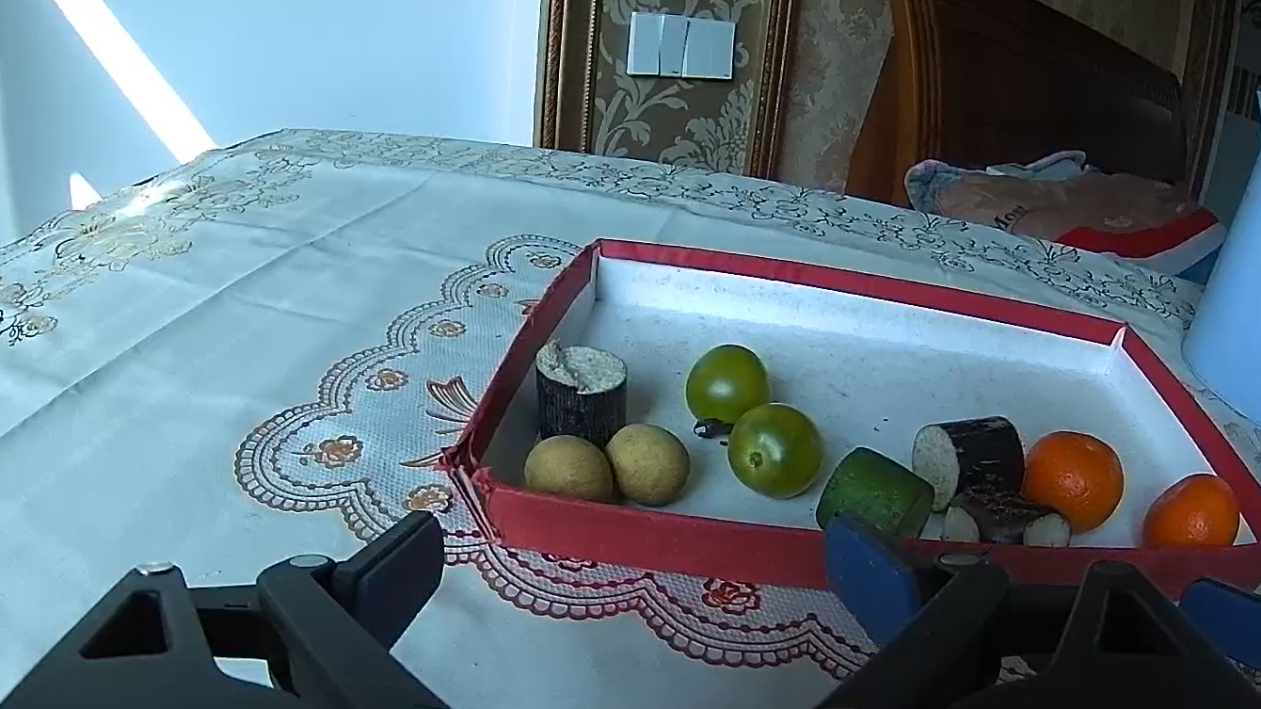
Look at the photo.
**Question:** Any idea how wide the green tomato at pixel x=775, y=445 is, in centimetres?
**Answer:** 3.3 cm

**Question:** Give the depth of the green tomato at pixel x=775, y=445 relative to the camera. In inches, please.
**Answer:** 9.3 in

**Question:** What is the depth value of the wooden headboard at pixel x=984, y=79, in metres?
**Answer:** 1.204 m

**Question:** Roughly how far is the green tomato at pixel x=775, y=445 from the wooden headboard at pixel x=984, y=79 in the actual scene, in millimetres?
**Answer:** 1298 mm

